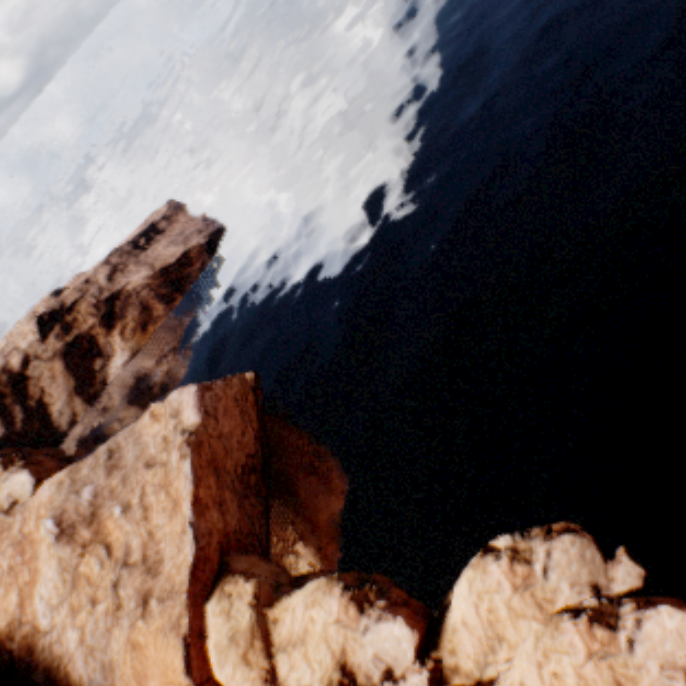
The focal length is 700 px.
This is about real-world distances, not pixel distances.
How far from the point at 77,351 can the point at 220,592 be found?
46163mm

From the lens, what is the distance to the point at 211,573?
1585 inches

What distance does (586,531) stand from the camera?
30.6m

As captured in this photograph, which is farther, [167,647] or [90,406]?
[90,406]

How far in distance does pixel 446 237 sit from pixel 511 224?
5599 mm

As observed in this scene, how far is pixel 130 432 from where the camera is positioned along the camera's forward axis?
51.0 metres

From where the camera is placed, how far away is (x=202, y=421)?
45.3 metres

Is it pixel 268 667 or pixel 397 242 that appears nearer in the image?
pixel 268 667

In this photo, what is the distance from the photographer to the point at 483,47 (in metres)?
60.2

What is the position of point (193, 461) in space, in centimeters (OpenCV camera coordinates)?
(-882, 666, 4301)

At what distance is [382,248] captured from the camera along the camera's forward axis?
178 ft

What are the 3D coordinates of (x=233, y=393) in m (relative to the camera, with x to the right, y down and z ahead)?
(-7.34, 3.03, 48.00)

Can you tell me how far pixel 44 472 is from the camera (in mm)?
66797

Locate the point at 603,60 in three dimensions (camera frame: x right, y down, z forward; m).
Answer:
(18.49, -20.17, 47.20)

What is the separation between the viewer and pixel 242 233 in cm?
7554

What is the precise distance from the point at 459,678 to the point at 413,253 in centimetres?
2860

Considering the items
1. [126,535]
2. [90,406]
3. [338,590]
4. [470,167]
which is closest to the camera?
[338,590]

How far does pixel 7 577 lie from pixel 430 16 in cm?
6469

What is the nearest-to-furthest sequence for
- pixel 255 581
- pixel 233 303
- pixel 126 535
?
pixel 255 581 → pixel 126 535 → pixel 233 303

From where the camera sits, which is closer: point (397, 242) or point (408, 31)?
point (397, 242)

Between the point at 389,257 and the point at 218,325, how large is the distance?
2158cm

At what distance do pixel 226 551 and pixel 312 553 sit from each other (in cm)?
490

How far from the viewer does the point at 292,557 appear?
43734 millimetres
